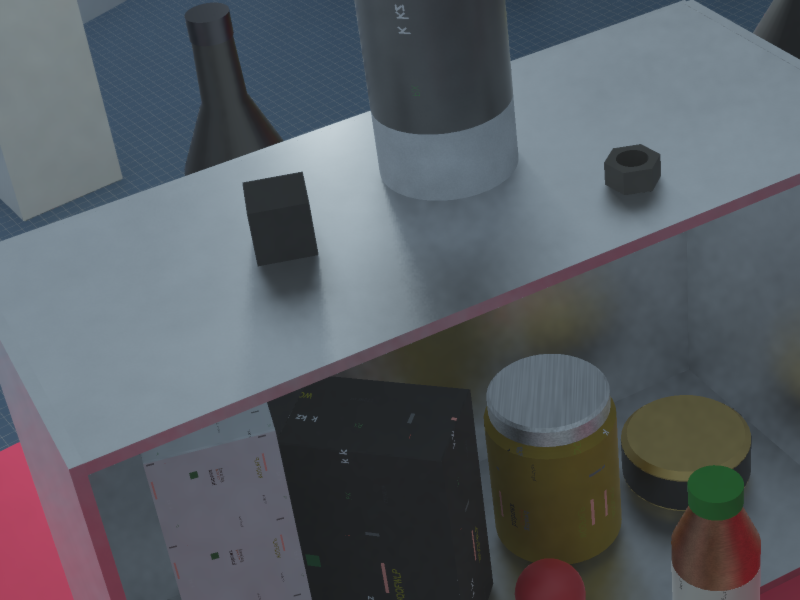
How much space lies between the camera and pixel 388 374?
1.014m

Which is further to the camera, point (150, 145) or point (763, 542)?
point (150, 145)

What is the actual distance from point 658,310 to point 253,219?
16.23 inches

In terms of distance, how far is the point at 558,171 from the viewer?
83.6 centimetres

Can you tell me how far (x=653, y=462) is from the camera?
102.0 centimetres

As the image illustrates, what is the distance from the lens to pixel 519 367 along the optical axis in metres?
0.986

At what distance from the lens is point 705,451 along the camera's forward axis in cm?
102.3

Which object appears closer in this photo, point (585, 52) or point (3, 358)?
point (3, 358)

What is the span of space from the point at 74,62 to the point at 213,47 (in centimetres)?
214.4

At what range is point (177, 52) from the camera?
3742 mm

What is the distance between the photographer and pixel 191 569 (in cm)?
80.4

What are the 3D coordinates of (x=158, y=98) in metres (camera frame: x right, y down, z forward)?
(-0.546, -0.456, 3.562)

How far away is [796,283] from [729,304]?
8.8cm

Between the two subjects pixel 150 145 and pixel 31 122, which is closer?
pixel 31 122

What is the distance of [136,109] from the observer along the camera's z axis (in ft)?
11.585

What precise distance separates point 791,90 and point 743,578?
10.68 inches

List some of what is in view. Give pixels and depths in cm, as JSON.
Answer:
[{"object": "cube", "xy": [280, 218], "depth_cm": 78.2}, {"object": "box", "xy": [387, 491], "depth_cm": 88.3}]

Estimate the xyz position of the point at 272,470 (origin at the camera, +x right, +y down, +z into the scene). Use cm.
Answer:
(-6.3, 8.5, 78.1)
